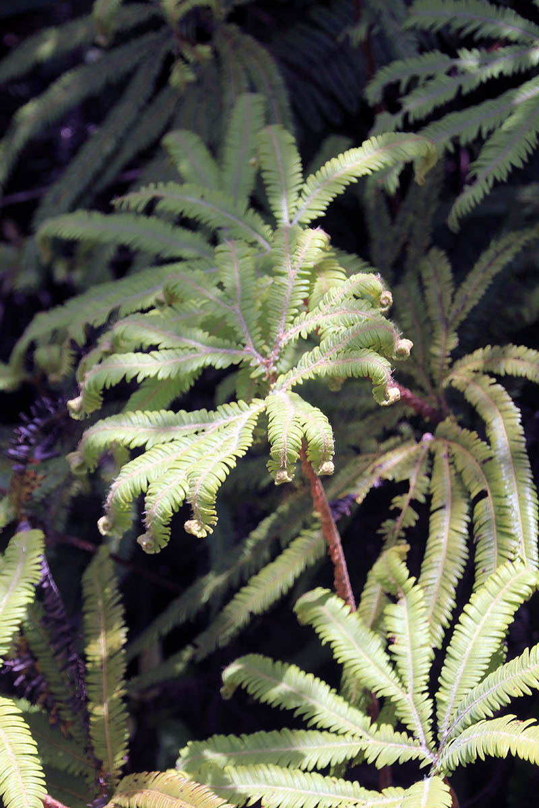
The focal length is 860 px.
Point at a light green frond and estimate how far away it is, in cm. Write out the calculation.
Location: (105, 662)
Edges: (98, 549), (112, 782)
Size in the image = √((112 - 98)² + (782 - 549)²) = 233 px
Physical size ≈ 19.4 cm
Depth = focal length · physical size / size in the image = 860 · 19.4 / 233 = 71.6 cm
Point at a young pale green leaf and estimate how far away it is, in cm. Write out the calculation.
Location: (362, 166)
Edges: (299, 200), (426, 139)
Size in the image = √((426 - 299)² + (200 - 139)²) = 141 px
Physical size ≈ 11.7 cm
Depth = focal length · physical size / size in the image = 860 · 11.7 / 141 = 71.4 cm
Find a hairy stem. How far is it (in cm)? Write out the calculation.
Location: (329, 532)
Edges: (304, 440), (352, 610)
Size in the image = √((352 - 304)² + (610 - 440)²) = 177 px
Physical size ≈ 14.1 cm
Depth = focal length · physical size / size in the image = 860 · 14.1 / 177 = 68.5 cm
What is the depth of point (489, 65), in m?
0.766
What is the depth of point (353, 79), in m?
0.963
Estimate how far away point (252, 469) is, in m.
0.826
